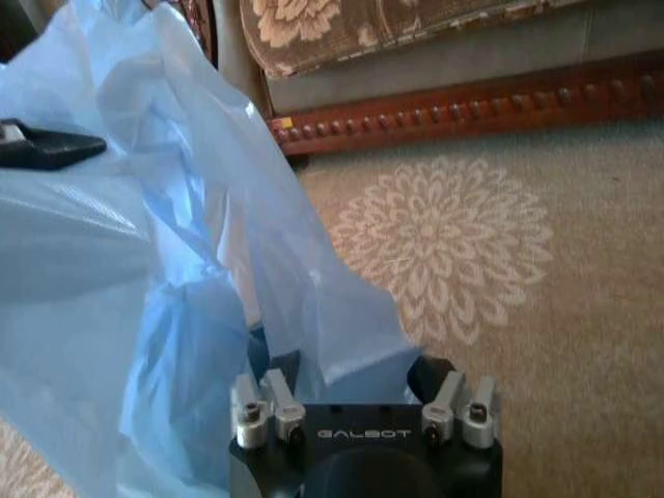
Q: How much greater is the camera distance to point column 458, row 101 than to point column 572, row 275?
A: 6.2 inches.
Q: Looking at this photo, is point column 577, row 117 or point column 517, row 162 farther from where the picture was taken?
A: Point column 517, row 162.
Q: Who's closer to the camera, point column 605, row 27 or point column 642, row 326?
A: Point column 642, row 326.
